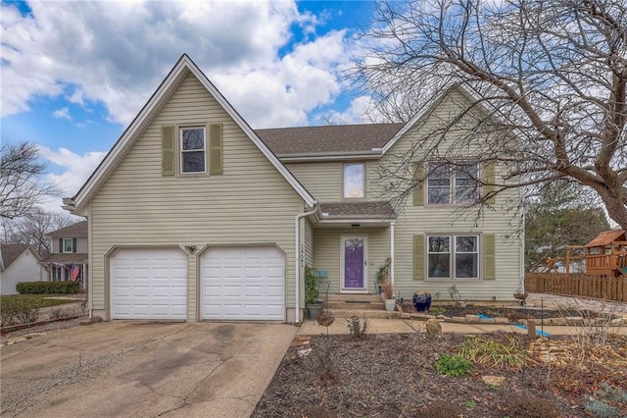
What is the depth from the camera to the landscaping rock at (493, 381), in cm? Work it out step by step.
Opposite edges: (481, 379), (504, 381)
Actual span across the line of sight ≈ 30.1 cm
Span in pixels = sqrt((504 - 481)^2 + (381 - 379)^2) = 23 px
Focal length ≈ 340 px
Depth = focal length * actual span / span in pixels = 340 * 30.1 / 23 = 445.0 cm
